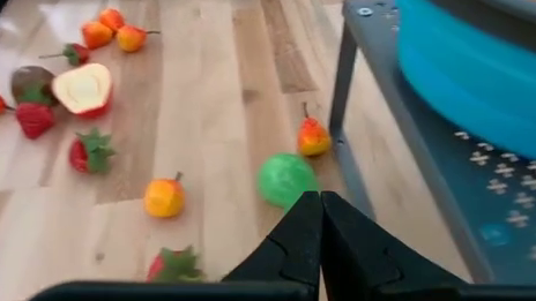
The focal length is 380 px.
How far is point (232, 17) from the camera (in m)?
0.521
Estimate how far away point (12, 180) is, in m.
0.331
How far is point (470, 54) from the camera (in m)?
0.133
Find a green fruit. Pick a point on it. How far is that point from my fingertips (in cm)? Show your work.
Where the fingertips would meet: at (322, 207), depth ≈ 10.9 cm
Green fruit: at (288, 179), depth ≈ 31.1 cm
Ahead = object depth − fingertip depth = 31.1 − 10.9 = 20.2 cm
Right of the fingertips ≈ -0.9 cm
Down from the fingertips ≈ 1.1 cm
Distance = √(ahead² + right² + down²) = √(20.2² + (-0.9)² + 1.1²) = 20.2 cm
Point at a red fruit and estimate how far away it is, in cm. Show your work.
Location: (34, 113)
Opposite edges: (28, 102), (43, 132)
Apparent size = √((43 − 28)² + (132 − 102)²) = 34 px
True size ≈ 3.1 cm
Distance from the camera = focal length × true size ÷ apparent size = 380 × 3.1 ÷ 34 = 34.6 cm
